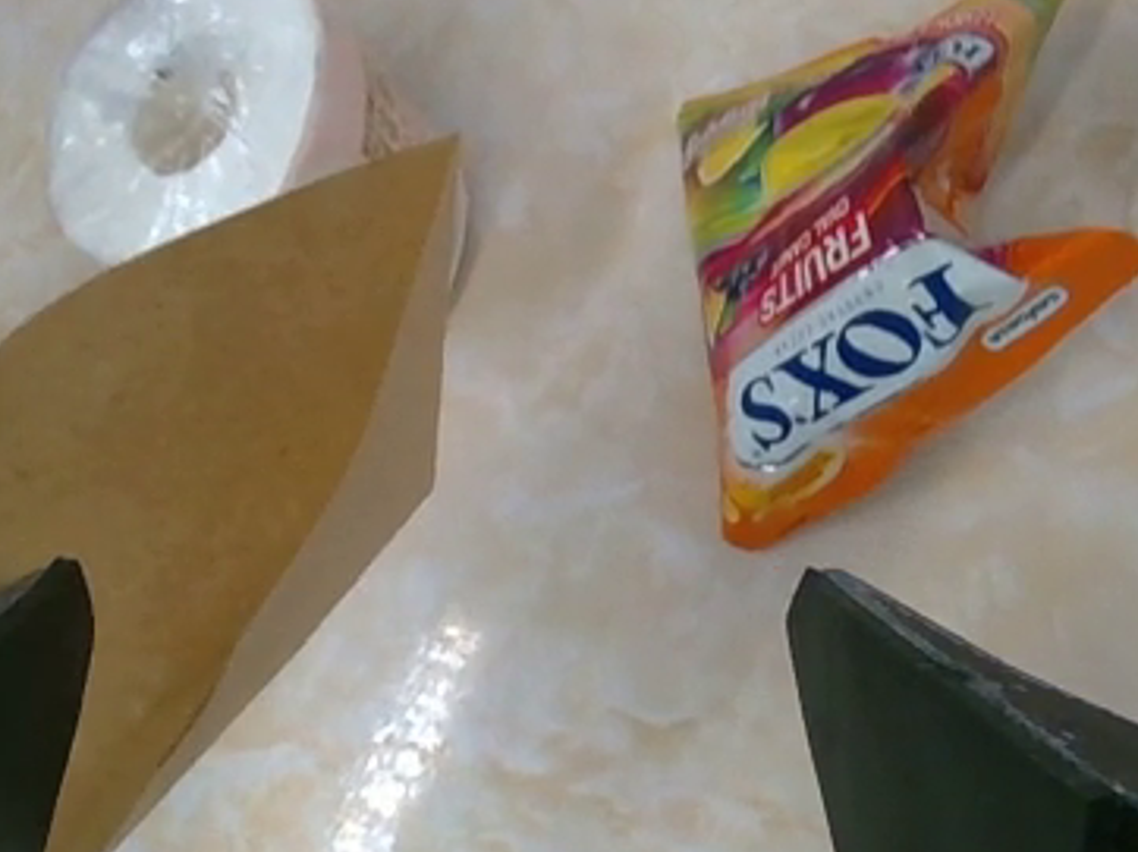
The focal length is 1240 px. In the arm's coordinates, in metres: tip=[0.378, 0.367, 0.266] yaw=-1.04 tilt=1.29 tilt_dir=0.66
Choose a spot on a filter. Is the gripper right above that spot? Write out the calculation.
Filter: pixel (190, 448)
Where the gripper would land: (778, 789)
Offset right in the image ~ -0.025 m
Offset up in the image ~ 0.016 m
Image right, in the arm's axes = (cos(yaw), sin(yaw)) = (cos(-1.04), sin(-1.04)) = (0.506, -0.862)
Image up, in the arm's axes = (-sin(yaw), cos(yaw)) = (0.862, 0.506)
Move = offset right * image right + offset up * image up = -0.025 * (0.506, -0.862) + 0.016 * (0.862, 0.506) = (0.001, 0.030) m
New position = tip + move = (0.378, 0.367) + (0.001, 0.030) = (0.379, 0.397) m
Distance to move = sqrt(0.001**2 + 0.030**2) = 0.030 m
Lined up (within 0.02 m)? 0.030 >= 0.02, so no
